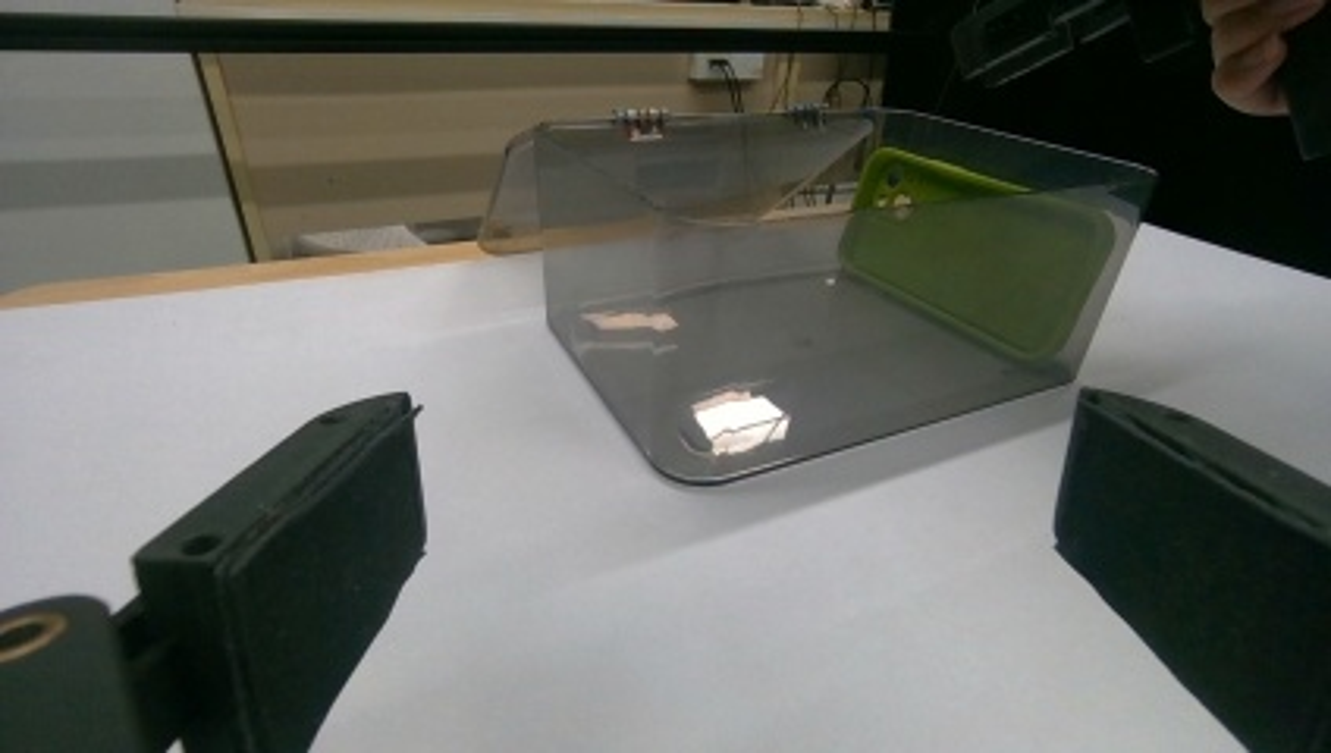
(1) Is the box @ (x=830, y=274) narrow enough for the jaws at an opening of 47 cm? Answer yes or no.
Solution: yes
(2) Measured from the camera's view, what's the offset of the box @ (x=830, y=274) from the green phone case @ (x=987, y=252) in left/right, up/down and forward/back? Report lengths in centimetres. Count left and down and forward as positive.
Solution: (6.4, 1.3, -2.9)
